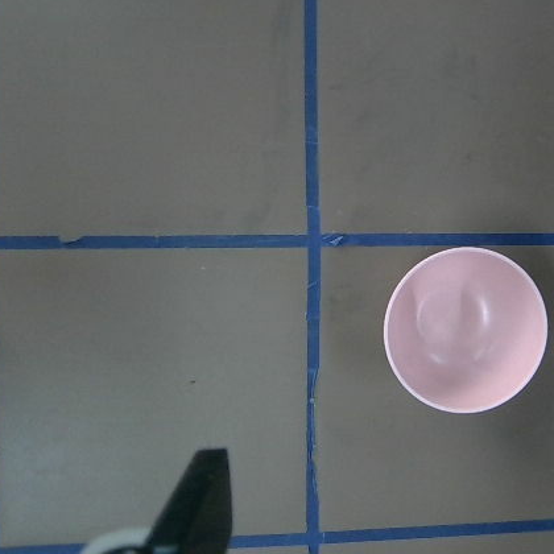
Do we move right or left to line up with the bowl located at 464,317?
right
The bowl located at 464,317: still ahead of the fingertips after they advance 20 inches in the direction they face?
no
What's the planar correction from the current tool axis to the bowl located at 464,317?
right 2.5 inches and down 1.5 inches
